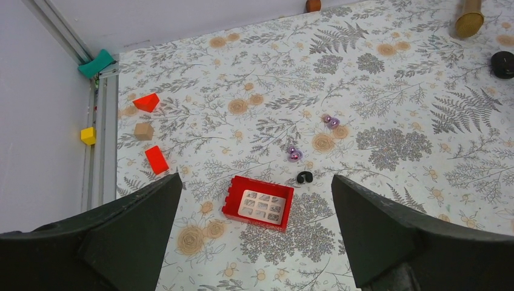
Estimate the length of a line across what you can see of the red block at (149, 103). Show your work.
True span ≈ 4.5 cm
Endpoints: (137, 108), (159, 100)
Span in pixels = √((159 - 137)² + (108 - 100)²) = 23 px
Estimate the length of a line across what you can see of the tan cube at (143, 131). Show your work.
True span ≈ 3.4 cm
Endpoints: (134, 131), (153, 131)
Span in pixels = 153 - 134 = 19 px
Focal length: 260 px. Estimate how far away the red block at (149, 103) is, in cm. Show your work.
Depth = focal length · true span / span in pixels = 260 · 4.5 / 23 = 50.9 cm
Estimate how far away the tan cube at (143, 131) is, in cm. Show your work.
Depth = focal length · true span / span in pixels = 260 · 3.4 / 19 = 46.5 cm
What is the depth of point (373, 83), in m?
0.535
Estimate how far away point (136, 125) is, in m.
0.486
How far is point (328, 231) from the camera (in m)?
0.401
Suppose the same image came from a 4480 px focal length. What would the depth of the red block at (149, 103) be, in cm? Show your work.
Depth = focal length · true span / span in pixels = 4480 · 4.5 / 23 = 876.5 cm
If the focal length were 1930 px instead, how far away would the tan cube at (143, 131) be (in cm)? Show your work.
Depth = focal length · true span / span in pixels = 1930 · 3.4 / 19 = 345.4 cm
